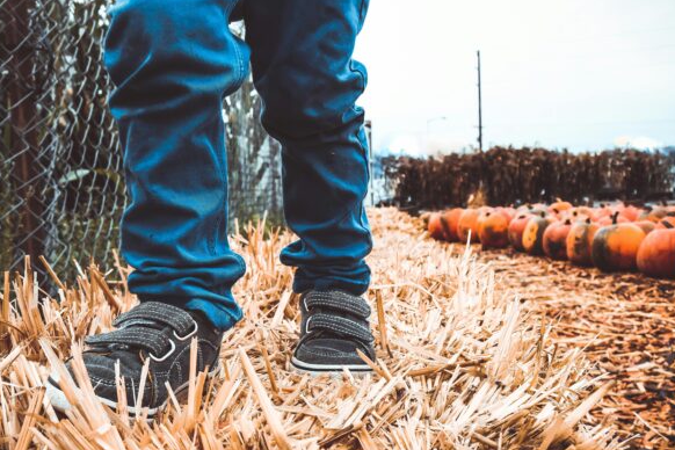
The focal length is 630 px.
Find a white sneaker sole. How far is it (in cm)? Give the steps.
Pixel: (327, 368)
Endpoints: (290, 367), (372, 370)
Size in pixels = √((372 - 290)² + (370 - 367)²) = 82 px
Actual size ≈ 7.8 cm
Depth = focal length · actual size / size in pixels = 630 · 7.8 / 82 = 59.9 cm
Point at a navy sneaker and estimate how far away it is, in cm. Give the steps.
Pixel: (142, 348)
Endpoints: (46, 394), (213, 327)
Size in pixels = √((213 - 46)² + (394 - 327)²) = 180 px
Actual size ≈ 15.2 cm
Depth = focal length · actual size / size in pixels = 630 · 15.2 / 180 = 53.2 cm
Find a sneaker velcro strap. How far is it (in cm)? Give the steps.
Pixel: (133, 339)
Endpoints: (88, 336), (167, 341)
Size in pixels = √((167 - 88)² + (341 - 336)²) = 79 px
Actual size ≈ 6.7 cm
Depth = focal length · actual size / size in pixels = 630 · 6.7 / 79 = 53.4 cm
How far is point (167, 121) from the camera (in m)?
0.57
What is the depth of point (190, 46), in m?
0.56
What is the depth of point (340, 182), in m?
0.71
